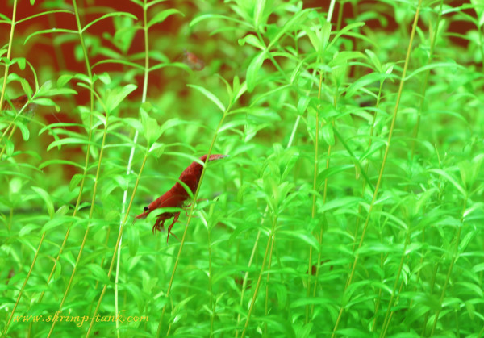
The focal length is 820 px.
The photo places the red shrimp located at <177, 194> at a depth of 17.8 cm.
The red shrimp located at <177, 194> is roughly 0.4 cm across.
